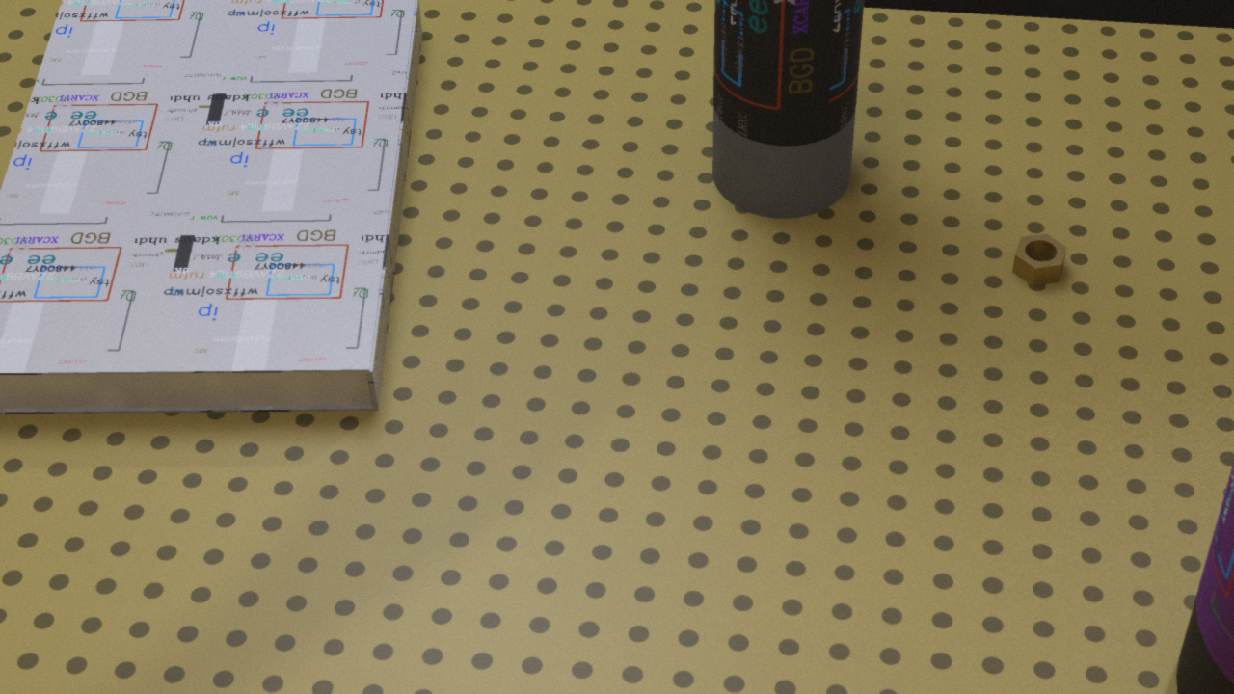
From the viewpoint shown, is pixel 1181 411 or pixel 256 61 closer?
pixel 1181 411

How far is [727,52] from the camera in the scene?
849mm

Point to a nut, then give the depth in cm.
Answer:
(1040, 251), 87.0 cm

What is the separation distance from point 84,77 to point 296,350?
0.678 feet

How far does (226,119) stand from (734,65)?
22.7 centimetres

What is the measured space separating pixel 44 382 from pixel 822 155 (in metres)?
0.326

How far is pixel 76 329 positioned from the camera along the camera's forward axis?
2.700 feet

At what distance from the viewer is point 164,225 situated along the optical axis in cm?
86.5

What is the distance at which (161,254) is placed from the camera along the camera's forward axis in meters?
0.852

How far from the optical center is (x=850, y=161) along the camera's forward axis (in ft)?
2.954

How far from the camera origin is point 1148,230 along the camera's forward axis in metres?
0.884

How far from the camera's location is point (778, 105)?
851 millimetres

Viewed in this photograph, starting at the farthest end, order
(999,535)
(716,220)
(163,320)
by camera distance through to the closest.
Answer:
1. (716,220)
2. (163,320)
3. (999,535)

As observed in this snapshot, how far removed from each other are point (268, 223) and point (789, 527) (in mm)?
254

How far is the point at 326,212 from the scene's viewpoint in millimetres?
869

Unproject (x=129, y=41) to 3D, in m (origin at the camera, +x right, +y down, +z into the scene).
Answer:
(-0.221, -0.138, 0.954)

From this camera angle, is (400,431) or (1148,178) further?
(1148,178)

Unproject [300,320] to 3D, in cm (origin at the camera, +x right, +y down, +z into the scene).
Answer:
(-12.4, -1.0, 82.4)
